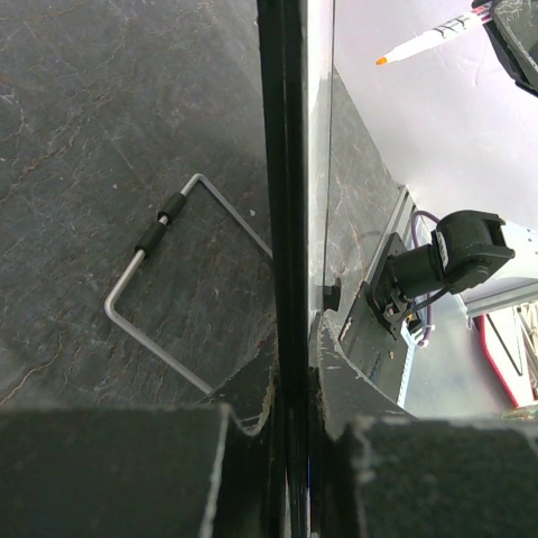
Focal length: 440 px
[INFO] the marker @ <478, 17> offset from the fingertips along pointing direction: 21.6 cm
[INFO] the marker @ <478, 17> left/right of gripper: right
